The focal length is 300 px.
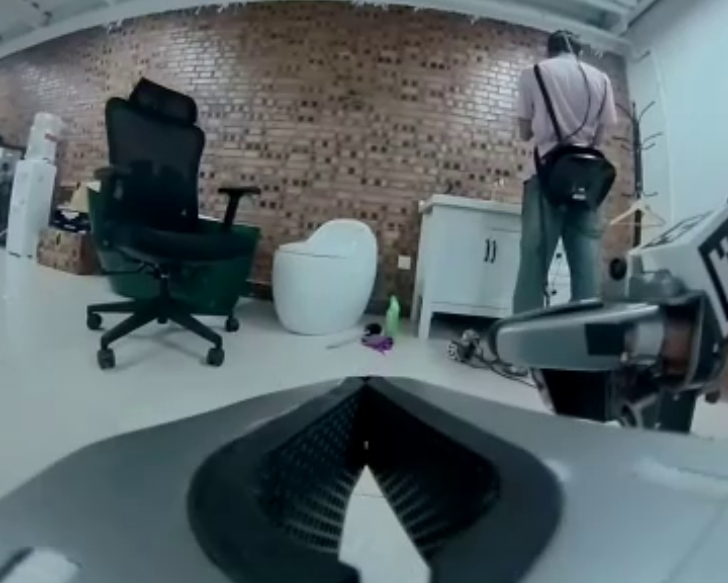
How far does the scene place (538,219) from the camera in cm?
115.9

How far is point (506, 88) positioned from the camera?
1.894 meters

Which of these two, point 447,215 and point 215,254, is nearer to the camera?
point 215,254

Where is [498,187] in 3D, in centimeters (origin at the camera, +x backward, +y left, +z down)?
(-201.9, -98.6, -73.5)

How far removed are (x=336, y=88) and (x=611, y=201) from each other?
234.8 centimetres

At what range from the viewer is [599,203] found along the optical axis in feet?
3.315

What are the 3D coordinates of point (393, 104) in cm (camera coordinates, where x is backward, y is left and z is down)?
(-194.3, -21.4, -135.2)

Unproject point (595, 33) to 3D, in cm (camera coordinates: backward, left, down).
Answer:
(-169.7, -209.1, -218.3)

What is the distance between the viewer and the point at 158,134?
3.715 feet

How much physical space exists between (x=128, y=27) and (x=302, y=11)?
1854mm

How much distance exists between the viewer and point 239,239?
1.124m

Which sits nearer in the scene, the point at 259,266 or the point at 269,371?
the point at 269,371

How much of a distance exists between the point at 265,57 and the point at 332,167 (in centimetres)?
109.3

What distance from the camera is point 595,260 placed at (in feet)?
3.735

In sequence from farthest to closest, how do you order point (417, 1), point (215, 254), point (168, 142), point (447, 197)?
point (417, 1) → point (447, 197) → point (168, 142) → point (215, 254)

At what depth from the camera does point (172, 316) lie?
1.101 metres

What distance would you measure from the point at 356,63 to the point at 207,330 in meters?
2.097

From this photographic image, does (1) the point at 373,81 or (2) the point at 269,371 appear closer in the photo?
(2) the point at 269,371

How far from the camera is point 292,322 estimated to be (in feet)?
4.980

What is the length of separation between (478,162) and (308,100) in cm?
134.7

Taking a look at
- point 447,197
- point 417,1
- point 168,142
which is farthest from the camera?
point 417,1

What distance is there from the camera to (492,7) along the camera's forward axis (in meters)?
1.719

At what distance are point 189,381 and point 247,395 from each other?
0.651ft
